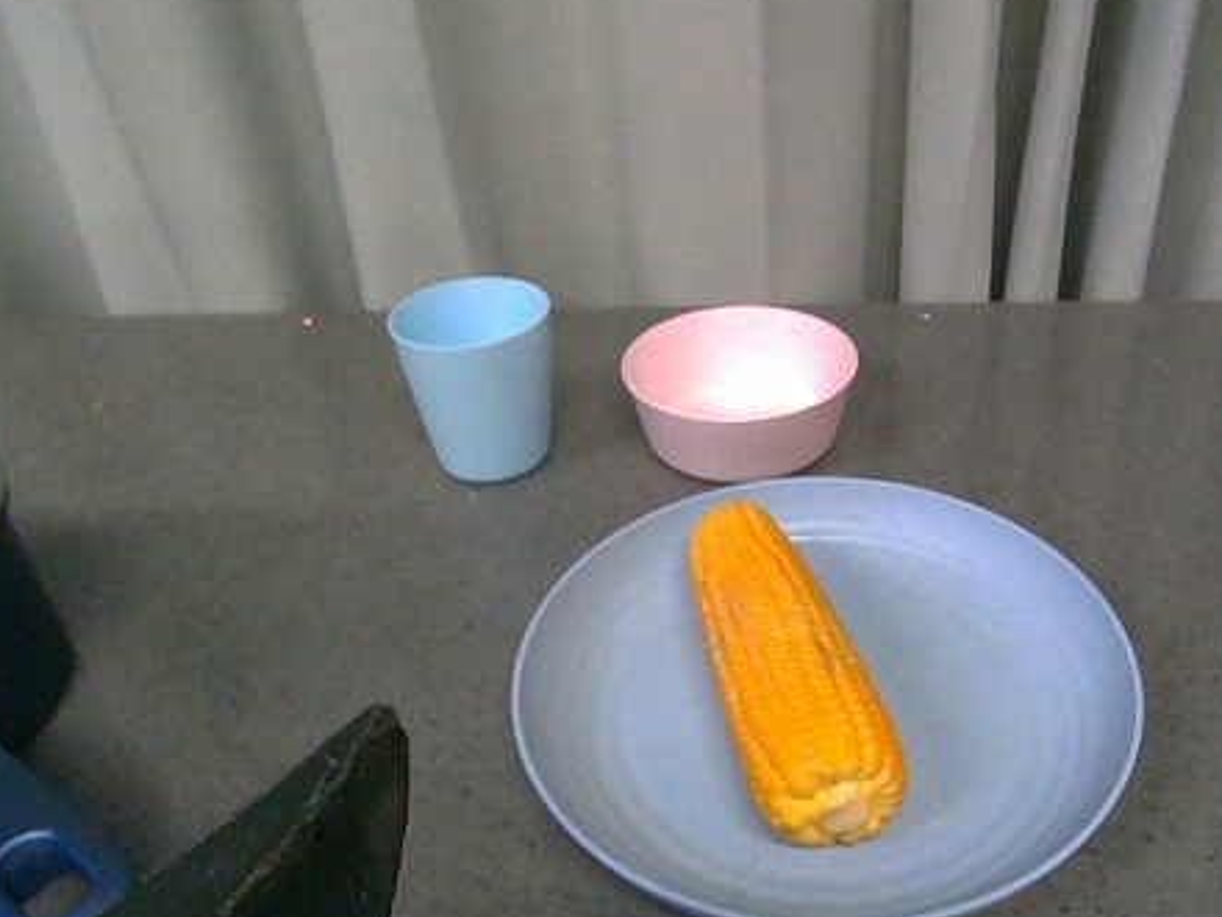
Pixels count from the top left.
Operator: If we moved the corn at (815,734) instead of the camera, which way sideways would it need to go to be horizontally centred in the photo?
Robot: Left
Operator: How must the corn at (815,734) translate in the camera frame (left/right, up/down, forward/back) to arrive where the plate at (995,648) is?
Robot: Right 3.0 inches; up 0.5 inches; forward 3.5 inches
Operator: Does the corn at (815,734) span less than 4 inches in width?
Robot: Yes
